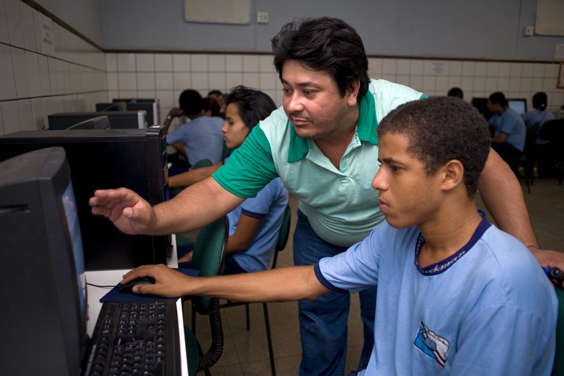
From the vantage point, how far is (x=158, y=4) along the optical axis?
486cm

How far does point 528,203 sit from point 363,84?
13.9 ft

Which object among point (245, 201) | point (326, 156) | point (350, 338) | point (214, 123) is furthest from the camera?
point (214, 123)

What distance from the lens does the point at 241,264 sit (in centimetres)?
191

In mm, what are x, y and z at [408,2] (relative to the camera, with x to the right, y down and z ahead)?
(1447, -2118, 5543)

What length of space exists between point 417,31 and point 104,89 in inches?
139

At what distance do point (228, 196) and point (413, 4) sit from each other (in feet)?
16.3

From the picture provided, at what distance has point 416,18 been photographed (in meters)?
5.61

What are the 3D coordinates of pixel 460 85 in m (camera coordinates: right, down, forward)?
(2.20, -1.26, 5.96)

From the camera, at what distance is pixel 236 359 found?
7.14 ft

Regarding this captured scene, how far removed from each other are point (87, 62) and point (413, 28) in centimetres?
373

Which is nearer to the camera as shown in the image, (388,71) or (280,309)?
(280,309)

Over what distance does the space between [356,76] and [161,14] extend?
162 inches

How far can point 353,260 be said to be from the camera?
1.14 metres

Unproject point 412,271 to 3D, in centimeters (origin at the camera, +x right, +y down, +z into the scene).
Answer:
(26, 16, 96)

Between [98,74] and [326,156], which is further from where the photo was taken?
[98,74]

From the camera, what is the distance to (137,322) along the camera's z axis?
92 cm

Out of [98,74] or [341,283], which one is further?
[98,74]

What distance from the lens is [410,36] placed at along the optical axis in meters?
5.64

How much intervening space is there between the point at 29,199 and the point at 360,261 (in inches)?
28.8

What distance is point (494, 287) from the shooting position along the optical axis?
2.51 feet

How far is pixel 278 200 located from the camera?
1940mm

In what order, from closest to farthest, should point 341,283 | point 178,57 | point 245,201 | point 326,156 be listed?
1. point 341,283
2. point 326,156
3. point 245,201
4. point 178,57
